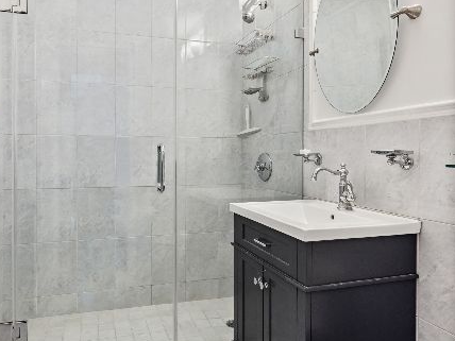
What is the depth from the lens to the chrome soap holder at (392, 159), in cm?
134.8
